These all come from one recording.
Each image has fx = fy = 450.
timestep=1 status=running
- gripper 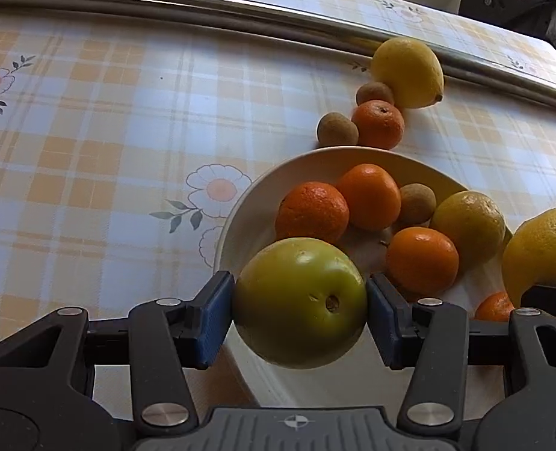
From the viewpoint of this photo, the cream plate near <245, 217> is 222 millimeters away.
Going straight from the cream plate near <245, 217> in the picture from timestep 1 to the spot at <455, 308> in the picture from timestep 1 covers 136 millimeters.
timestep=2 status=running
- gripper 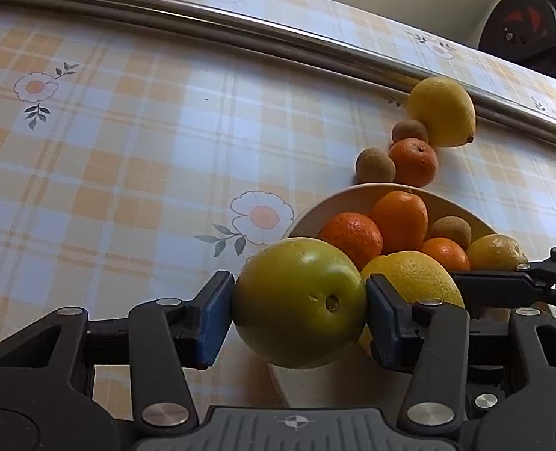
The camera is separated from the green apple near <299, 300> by 130 millimeters.
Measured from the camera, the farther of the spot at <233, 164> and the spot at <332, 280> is the spot at <233, 164>.
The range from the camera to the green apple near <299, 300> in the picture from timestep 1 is 130 millimeters.
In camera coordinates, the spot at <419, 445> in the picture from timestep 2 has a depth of 55 millimeters.
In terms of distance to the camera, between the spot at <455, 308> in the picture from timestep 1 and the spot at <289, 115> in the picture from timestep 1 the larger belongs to the spot at <289, 115> in the picture from timestep 1.
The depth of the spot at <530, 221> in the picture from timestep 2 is 352 millimeters.
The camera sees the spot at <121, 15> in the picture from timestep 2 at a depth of 319 millimeters.
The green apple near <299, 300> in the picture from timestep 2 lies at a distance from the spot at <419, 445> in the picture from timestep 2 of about 77 millimeters.
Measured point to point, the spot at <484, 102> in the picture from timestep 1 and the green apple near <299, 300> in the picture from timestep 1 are 370 millimeters apart.
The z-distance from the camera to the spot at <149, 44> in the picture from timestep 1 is 316 millimeters.
